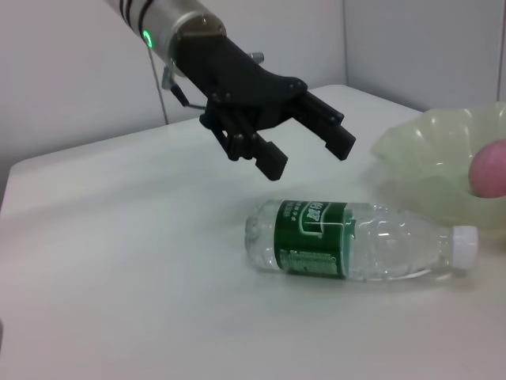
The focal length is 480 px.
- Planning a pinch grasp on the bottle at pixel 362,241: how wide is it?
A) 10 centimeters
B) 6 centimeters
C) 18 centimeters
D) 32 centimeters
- B)
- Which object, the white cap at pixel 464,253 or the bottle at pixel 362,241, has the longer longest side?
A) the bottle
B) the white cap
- A)
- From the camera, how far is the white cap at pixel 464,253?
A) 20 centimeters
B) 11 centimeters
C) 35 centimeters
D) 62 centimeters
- C)
